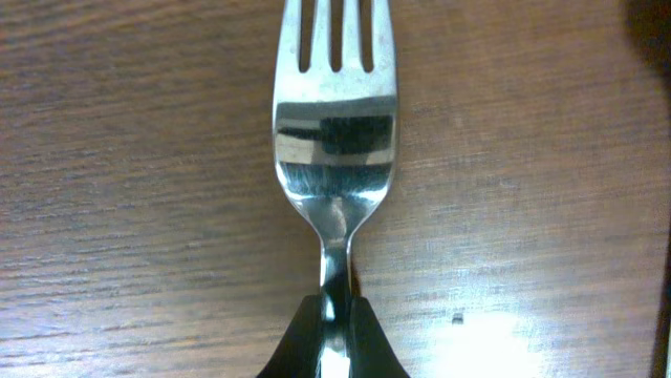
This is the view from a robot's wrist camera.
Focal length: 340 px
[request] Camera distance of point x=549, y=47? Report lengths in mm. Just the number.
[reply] 82
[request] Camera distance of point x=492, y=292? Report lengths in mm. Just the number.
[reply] 96
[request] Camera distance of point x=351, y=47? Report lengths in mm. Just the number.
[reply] 79
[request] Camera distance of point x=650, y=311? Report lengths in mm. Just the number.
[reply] 96
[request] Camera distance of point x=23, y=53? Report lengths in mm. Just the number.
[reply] 86
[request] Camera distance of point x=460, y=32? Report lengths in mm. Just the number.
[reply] 82
